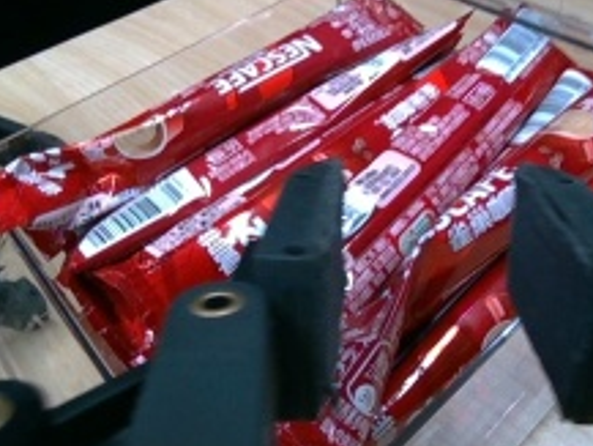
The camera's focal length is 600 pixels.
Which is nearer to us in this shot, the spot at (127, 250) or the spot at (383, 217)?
The spot at (383, 217)
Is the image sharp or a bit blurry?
A bit blurry
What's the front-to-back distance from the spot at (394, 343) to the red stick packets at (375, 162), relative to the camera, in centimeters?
3.0 centimeters
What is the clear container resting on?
A light wood-grain surface
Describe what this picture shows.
A black robot gripper is positioned over a clear container filled with red Nescafe stick packets on a light wooden surface.
